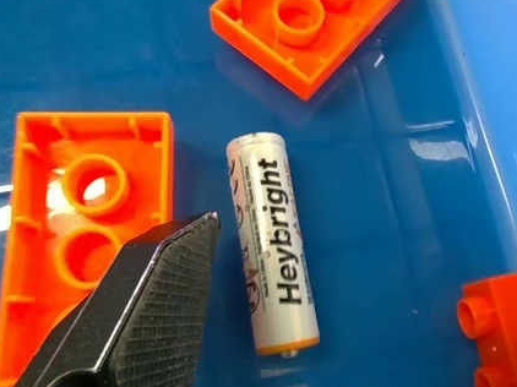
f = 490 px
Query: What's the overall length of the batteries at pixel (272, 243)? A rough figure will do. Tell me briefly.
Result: Roughly 0.05m.
